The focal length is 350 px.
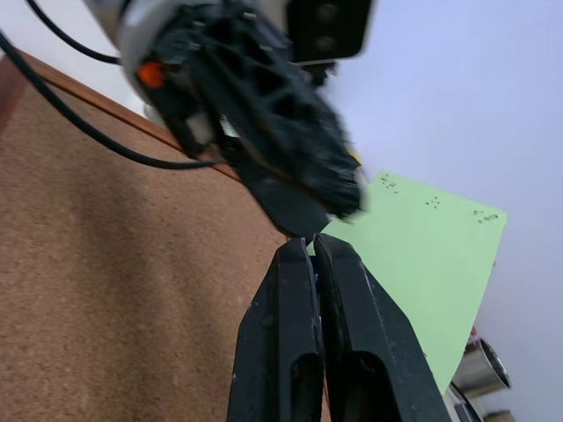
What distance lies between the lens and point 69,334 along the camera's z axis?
0.168 meters

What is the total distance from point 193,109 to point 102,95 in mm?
199

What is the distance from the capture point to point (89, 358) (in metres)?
0.169

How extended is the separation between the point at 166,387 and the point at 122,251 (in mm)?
85

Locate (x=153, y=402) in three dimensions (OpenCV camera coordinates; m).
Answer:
(-0.065, 0.100, 0.179)

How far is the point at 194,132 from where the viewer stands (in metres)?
0.146

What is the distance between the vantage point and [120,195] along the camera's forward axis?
0.243 metres

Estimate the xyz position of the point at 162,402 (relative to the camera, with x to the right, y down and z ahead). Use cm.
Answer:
(-6.1, 10.1, 18.2)

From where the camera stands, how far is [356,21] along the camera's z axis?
141 millimetres

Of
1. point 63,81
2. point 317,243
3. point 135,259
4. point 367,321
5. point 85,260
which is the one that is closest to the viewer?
point 367,321

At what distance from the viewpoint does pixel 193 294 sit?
9.47 inches

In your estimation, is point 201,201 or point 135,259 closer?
point 135,259

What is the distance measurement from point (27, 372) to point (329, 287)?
0.150 metres

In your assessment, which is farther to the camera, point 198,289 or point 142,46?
point 198,289

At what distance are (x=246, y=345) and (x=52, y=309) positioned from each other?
15.1 cm

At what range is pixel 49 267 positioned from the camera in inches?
7.04

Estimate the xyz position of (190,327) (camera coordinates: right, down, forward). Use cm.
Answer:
(-5.6, 7.5, 22.3)

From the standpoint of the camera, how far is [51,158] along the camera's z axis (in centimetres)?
21.8

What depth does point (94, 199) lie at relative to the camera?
0.737 feet

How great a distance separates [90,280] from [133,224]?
0.054 metres

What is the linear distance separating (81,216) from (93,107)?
10.9 cm

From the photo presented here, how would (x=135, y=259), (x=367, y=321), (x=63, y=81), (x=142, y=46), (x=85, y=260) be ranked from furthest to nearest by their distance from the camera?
(x=63, y=81) > (x=135, y=259) > (x=85, y=260) > (x=142, y=46) > (x=367, y=321)
